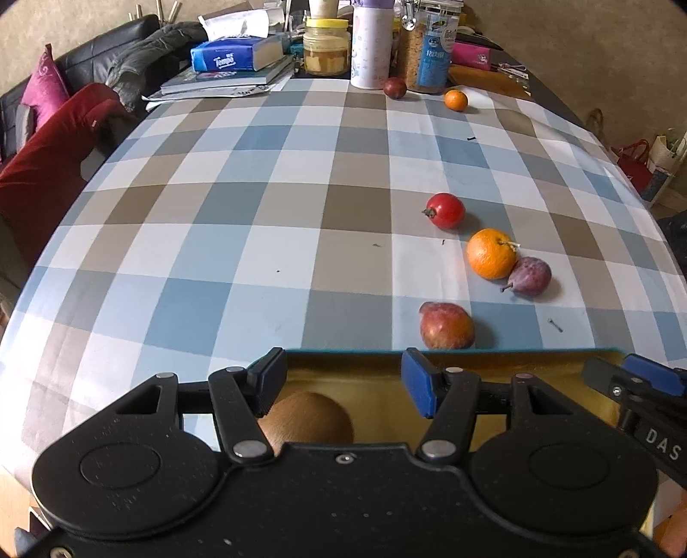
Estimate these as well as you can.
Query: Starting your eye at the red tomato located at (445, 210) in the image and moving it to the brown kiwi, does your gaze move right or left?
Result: left
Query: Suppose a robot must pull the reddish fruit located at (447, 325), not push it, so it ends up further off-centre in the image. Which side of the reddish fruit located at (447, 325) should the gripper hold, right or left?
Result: right
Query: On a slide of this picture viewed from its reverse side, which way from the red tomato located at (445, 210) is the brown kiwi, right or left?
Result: right
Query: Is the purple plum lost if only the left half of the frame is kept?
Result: yes
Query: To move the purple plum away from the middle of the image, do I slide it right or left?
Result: right
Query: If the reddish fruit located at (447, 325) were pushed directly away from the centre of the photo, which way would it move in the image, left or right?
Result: right
